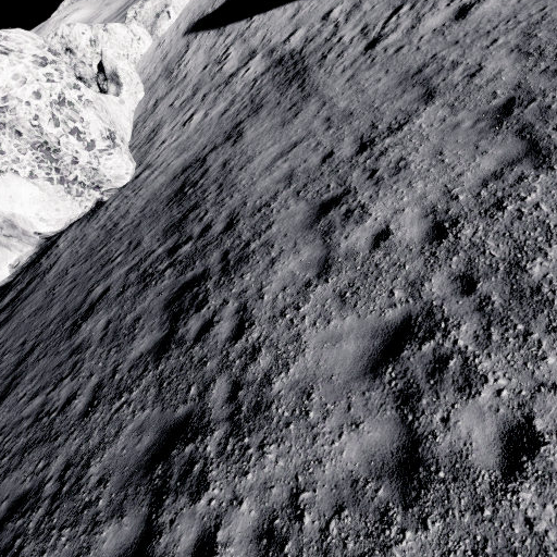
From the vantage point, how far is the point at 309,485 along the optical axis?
4284 millimetres

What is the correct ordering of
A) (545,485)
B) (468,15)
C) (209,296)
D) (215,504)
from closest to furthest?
(545,485)
(215,504)
(209,296)
(468,15)

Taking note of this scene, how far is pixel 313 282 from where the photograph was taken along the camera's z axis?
682 cm

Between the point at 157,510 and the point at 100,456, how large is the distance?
2.14 metres

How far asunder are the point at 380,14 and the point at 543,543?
18.1 m

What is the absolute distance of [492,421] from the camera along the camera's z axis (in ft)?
12.5

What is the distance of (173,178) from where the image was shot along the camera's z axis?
15.4m

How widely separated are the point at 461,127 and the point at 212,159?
9479 mm

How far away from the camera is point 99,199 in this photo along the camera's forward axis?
18757mm

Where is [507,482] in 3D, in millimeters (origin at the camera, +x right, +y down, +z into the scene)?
(2351, 2097, 3386)

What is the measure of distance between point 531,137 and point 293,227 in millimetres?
4894

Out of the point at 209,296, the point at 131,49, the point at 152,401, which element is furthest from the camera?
the point at 131,49

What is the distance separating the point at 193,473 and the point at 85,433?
3.46 metres

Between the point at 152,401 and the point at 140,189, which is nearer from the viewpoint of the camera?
the point at 152,401

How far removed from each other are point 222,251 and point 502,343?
22.3 feet

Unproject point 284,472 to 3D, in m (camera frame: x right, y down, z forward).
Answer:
(0.09, 2.66, 4.56)

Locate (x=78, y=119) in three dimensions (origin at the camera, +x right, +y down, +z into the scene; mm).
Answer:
(-8842, -6990, 16170)

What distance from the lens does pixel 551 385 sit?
12.4ft

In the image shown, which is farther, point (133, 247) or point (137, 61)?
point (137, 61)

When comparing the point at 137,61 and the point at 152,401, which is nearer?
the point at 152,401

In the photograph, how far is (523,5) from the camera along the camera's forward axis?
1017cm

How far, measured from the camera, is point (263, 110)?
49.1 feet

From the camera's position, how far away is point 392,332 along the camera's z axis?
5228 mm
